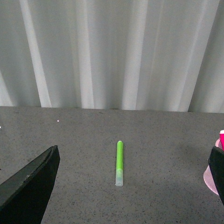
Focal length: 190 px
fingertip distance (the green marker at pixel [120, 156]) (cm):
36.5
